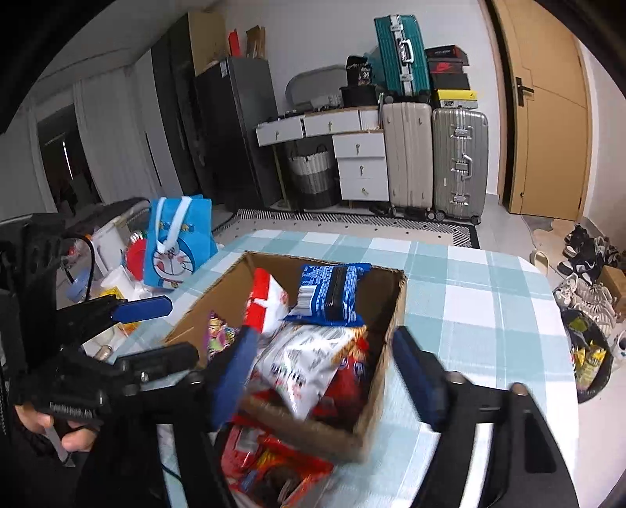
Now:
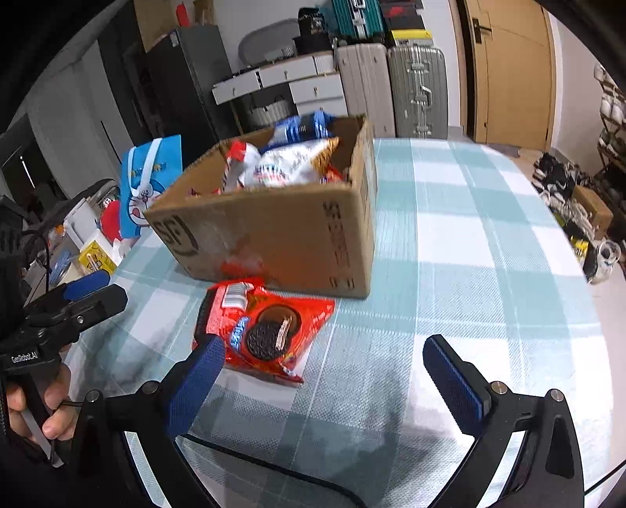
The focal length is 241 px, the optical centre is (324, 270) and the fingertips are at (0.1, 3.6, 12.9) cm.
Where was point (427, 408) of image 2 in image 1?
out of view
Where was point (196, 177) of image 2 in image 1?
[219, 294]
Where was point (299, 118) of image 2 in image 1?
[329, 275]
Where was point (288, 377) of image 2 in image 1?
out of view
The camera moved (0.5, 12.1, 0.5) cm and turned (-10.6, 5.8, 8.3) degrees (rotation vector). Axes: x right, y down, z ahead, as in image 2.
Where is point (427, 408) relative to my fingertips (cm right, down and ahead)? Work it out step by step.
In image 1: out of view, so can't triangulate
Estimated depth ≈ 13.6 cm
Right of the camera ≈ 7.1 cm
Down from the camera ≈ 9.6 cm
Offset = (right, down, depth) - fingertips = (7.1, 9.6, 13.6) - (0.1, 3.6, 12.9) = (7.0, 6.0, 0.7) cm
Between the fingers? no
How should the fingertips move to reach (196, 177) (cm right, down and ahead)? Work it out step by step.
In image 1: (219, 294)
Lens distortion: too large to triangulate
Estimated depth ≈ 25.6 cm
Right of the camera ≈ -16.1 cm
Down from the camera ≈ -11.6 cm
Offset = (right, down, depth) - fingertips = (-16.1, -11.6, 25.6) - (0.1, 3.6, 12.9) = (-16.2, -15.2, 12.7) cm
Between the fingers? no
